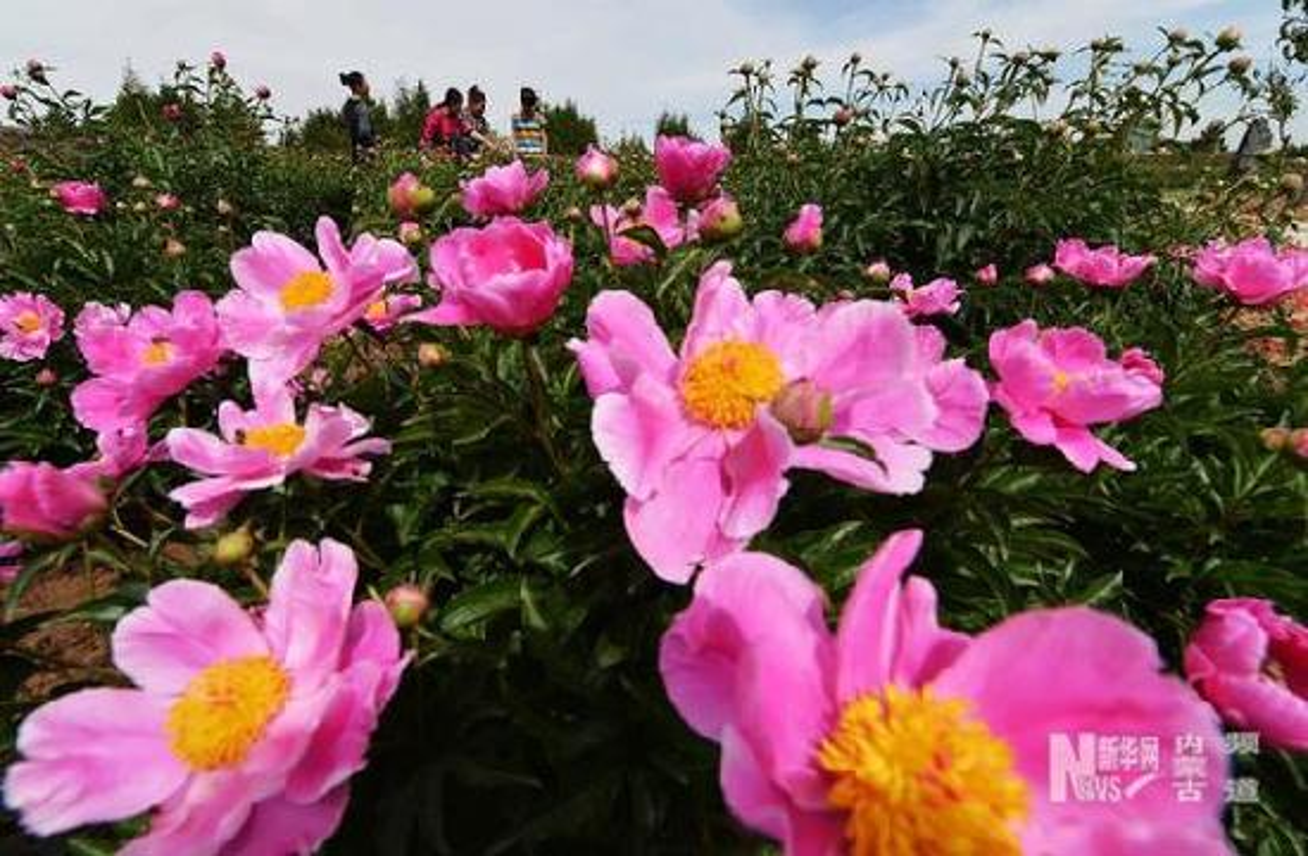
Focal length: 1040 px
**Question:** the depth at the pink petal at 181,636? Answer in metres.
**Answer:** 0.299 metres

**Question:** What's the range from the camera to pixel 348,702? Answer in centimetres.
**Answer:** 26.3 centimetres

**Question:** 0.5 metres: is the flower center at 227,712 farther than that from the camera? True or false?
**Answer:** False

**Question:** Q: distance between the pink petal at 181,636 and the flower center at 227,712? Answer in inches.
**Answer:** 1.2 inches

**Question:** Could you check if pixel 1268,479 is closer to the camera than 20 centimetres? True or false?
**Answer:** False

